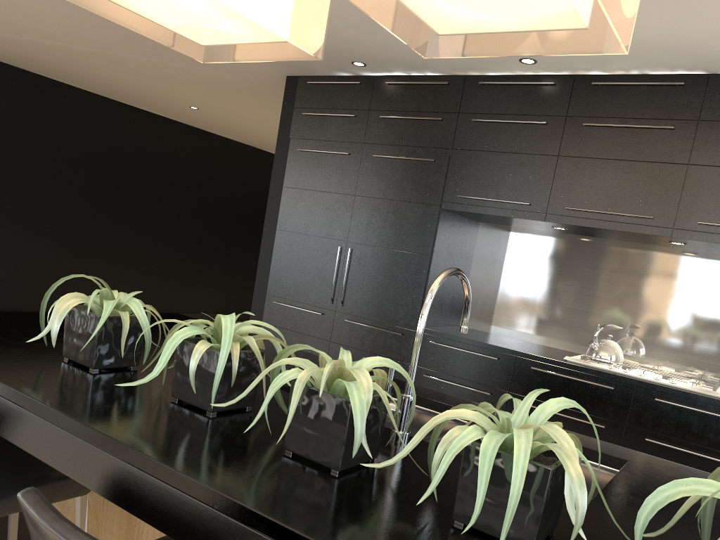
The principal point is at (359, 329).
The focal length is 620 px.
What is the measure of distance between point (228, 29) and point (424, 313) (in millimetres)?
1117

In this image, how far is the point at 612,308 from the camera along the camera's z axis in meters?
4.26

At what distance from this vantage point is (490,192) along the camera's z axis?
13.1 ft

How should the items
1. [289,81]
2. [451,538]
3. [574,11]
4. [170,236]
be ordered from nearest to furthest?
1. [451,538]
2. [574,11]
3. [289,81]
4. [170,236]

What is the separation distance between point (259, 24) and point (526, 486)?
140 centimetres

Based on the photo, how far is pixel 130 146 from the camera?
778 centimetres

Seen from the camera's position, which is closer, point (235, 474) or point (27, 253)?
point (235, 474)

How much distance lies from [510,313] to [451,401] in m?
2.82

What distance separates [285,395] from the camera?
169 centimetres

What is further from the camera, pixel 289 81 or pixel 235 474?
pixel 289 81

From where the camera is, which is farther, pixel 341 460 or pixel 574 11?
pixel 574 11

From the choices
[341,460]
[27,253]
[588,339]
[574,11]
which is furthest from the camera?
[27,253]

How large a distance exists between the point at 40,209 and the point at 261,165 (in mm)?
3631

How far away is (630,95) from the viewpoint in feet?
11.6

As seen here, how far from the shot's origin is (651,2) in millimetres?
2655

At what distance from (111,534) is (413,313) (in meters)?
2.65

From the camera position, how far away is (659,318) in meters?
4.10

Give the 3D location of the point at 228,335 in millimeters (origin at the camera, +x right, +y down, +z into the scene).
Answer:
(-284, 14, 1344)

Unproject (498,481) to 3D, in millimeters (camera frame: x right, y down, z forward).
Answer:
(222, 245, 999)

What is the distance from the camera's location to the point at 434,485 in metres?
0.98

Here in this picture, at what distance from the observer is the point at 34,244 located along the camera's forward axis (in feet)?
23.1

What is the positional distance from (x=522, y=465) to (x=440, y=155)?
3.55 metres

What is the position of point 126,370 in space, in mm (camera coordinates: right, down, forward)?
(-625, 109, 1664)
